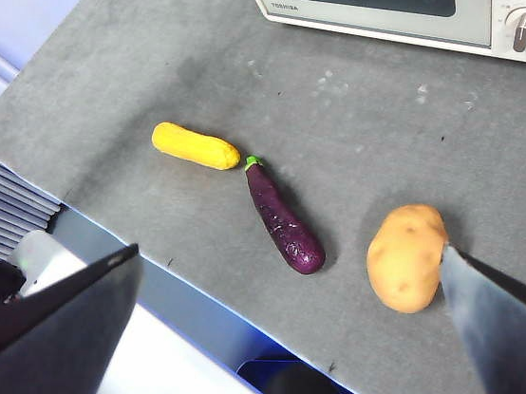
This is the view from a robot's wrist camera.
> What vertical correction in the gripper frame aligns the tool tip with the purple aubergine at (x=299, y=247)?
You'd move 14.2 centimetres down.
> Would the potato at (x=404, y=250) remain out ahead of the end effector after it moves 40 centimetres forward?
No.
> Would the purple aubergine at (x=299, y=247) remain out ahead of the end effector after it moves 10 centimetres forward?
Yes.
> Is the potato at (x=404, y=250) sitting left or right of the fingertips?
My answer: right.
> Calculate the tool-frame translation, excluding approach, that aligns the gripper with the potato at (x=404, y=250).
You'd move 9.1 centimetres right and 11.3 centimetres down.
